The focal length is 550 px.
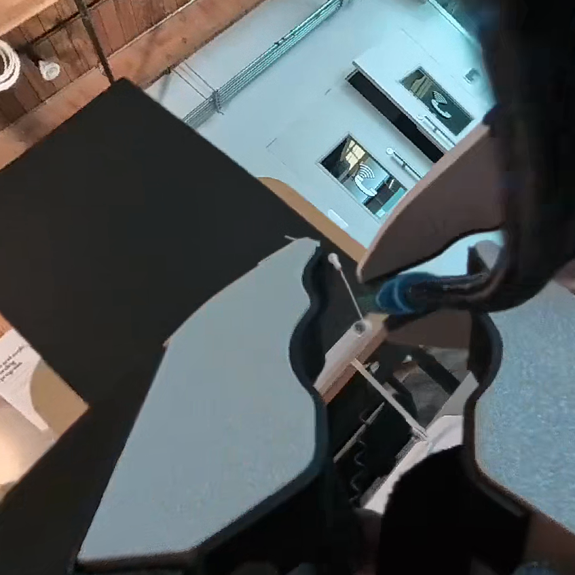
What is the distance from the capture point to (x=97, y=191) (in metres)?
0.68

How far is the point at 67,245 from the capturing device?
0.66m

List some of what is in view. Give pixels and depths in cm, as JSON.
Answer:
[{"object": "blue-banded plug", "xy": [403, 294], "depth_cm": 14.8}, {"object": "black panel", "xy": [100, 235], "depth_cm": 65.5}]

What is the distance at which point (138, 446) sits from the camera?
81 mm

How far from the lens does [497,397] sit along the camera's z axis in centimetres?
7.7

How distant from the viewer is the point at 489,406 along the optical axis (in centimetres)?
7.6
